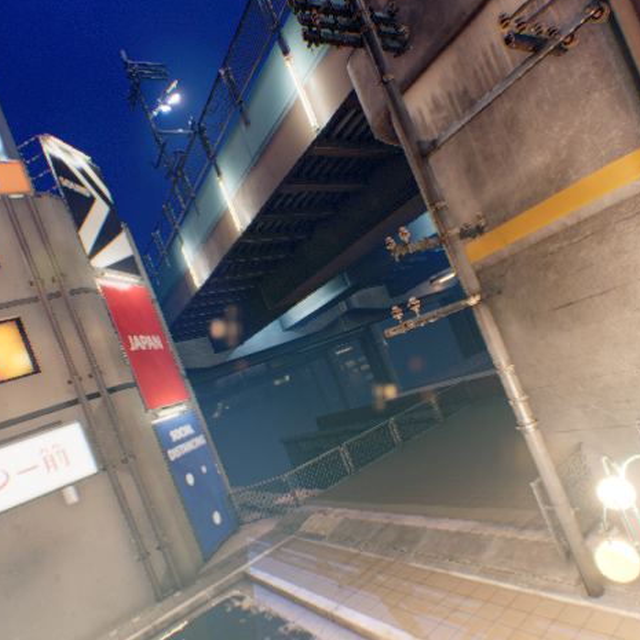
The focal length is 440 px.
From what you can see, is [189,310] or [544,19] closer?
[544,19]

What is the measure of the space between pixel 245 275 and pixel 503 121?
1424cm

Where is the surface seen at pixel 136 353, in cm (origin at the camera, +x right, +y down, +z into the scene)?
(-573, 109, 1365)

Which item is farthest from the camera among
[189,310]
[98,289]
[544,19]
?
[189,310]

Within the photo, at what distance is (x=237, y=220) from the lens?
1510cm

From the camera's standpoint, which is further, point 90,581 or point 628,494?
point 90,581

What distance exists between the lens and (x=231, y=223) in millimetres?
15557

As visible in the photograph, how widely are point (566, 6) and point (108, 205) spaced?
1448 centimetres

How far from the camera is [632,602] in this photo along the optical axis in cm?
503

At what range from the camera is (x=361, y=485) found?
1364 centimetres

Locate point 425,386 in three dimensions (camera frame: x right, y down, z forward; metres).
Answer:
(7.85, 5.04, 32.50)

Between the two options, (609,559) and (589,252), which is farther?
(589,252)

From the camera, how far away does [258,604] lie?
903 centimetres

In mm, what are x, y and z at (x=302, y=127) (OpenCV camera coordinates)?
(-461, -4712, 11503)

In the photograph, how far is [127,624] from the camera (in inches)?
399

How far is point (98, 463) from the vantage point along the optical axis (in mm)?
11278

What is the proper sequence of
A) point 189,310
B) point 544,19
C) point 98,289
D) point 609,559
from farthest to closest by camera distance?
point 189,310 > point 98,289 > point 544,19 > point 609,559

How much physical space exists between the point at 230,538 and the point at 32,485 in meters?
6.27

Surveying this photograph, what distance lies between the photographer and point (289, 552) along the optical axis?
35.3 feet

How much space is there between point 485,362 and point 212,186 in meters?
24.4

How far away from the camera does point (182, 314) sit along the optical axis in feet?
73.1

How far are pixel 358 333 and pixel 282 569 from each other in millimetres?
47451

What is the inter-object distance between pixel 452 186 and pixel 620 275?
9.66 feet
